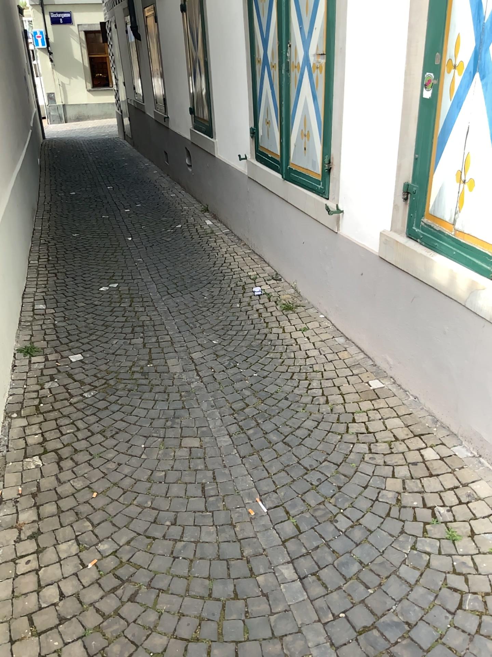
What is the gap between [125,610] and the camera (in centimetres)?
182

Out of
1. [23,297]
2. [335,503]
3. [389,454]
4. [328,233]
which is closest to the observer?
[335,503]

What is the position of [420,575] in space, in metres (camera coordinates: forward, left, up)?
(1.93, -0.62, -0.90)

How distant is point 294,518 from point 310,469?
0.30 metres

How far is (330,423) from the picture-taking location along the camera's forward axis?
2.75m

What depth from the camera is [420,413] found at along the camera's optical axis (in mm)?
2742

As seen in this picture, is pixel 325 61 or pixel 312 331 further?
pixel 312 331

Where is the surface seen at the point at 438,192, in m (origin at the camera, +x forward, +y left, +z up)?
(2.43, -0.86, 0.57)

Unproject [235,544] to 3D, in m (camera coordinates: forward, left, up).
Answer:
(2.10, 0.04, -0.86)

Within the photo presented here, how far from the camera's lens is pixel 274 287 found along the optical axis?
4.37 m

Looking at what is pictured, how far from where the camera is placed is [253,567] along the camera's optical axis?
79.0 inches

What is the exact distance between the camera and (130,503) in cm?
228

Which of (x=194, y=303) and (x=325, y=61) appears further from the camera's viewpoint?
(x=194, y=303)

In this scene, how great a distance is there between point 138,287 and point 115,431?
2.03 metres

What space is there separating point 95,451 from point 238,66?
364cm

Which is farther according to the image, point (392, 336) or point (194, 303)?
point (194, 303)

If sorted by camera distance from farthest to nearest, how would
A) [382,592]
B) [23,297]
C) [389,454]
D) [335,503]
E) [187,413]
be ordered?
[23,297]
[187,413]
[389,454]
[335,503]
[382,592]

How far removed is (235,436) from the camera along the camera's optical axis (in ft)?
8.97

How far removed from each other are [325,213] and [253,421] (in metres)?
1.50

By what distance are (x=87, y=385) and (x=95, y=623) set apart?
1.56 m

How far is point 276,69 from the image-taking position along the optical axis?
3926 millimetres

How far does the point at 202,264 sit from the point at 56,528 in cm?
316

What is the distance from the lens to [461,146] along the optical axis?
2.22m
